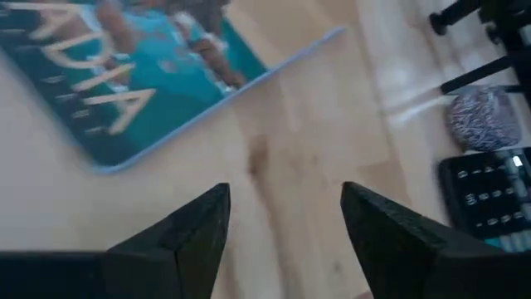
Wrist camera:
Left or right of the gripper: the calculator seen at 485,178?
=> right
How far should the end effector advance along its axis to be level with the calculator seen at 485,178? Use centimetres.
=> roughly 11.2 cm
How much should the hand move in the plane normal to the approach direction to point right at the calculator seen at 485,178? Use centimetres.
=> right 18.0 cm, down 4.9 cm
